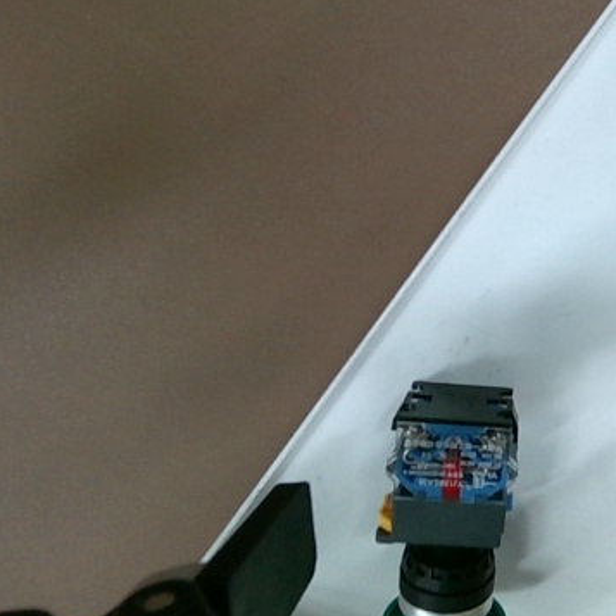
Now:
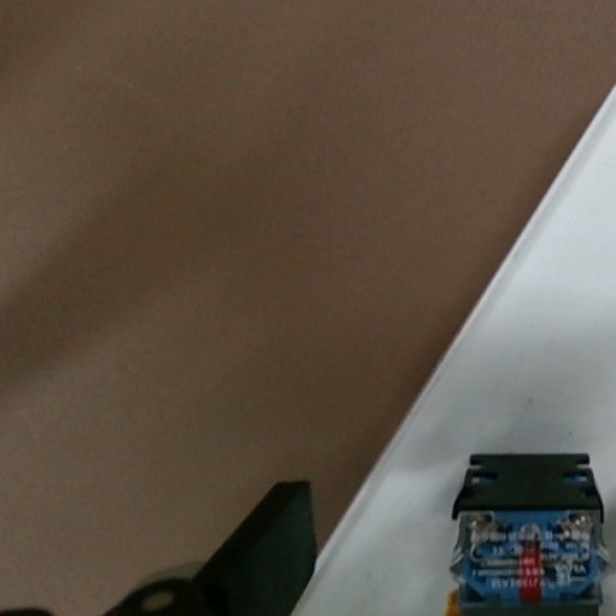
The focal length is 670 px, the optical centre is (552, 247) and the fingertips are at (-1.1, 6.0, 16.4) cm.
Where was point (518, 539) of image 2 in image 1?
[443, 447]
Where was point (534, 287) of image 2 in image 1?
[475, 243]
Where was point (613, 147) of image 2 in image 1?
[550, 130]
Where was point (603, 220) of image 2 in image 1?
[536, 189]
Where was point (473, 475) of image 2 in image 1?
[413, 396]
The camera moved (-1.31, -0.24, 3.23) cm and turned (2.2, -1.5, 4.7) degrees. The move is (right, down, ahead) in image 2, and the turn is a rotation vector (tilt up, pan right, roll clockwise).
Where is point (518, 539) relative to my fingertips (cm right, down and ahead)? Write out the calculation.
Match in image 1: (443, 447)
Lens distortion: small
With the camera's turn undone = (443, 447) rotated by (-2.2, 1.5, -4.7) degrees = (478, 482)
Parallax in y = 482 - 539 = -57 px
Pixels from centre = 482 - 247 = 235 px
Depth = (focal length * move down - pixels from centre * move ahead) / parallax = (670 * (-0.24) - 235 * 3.23) / (-57) = (-160.8 - 759.05) / (-57) = -919.85 / (-57) = 16.1 cm
Right of the camera = (x - centre x) * depth / focal length = (518 - 552) * 16.1 / 670 = -0.8 cm
Down from the camera = (y - centre y) * depth / focal length = (539 - 247) * 16.1 / 670 = 7.0 cm
Offset = (right, down, depth) - fingertips = (-0.8, 7.0, 16.1) - (-1.1, 6.0, 16.4) = (0.3, 1.0, -0.3) cm
Would the fingertips close on that exact spot? maybe
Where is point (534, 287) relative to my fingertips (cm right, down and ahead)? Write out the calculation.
Match in image 1: (475, 243)
Lens distortion: small
With the camera's turn undone = (475, 243) rotated by (-2.2, 1.5, -4.7) degrees = (494, 274)
Parallax in x = 494 - 534 = -40 px
Pixels from centre = 494 - 552 = -58 px
Depth = (focal length * move right - pixels from centre * move ahead) / parallax = (670 * (-1.31) - (-58) * 3.23) / (-40) = (-877.7 - (-187.34)) / (-40) = -690.36 / (-40) = 17.3 cm
Right of the camera = (x - centre x) * depth / focal length = (534 - 552) * 17.3 / 670 = -0.5 cm
Down from the camera = (y - centre y) * depth / focal length = (287 - 247) * 17.3 / 670 = 1.0 cm
Offset = (right, down, depth) - fingertips = (-0.5, 1.0, 17.3) - (-1.1, 6.0, 16.4) = (0.6, -5.0, 0.9) cm
Would the fingertips close on that exact spot? no
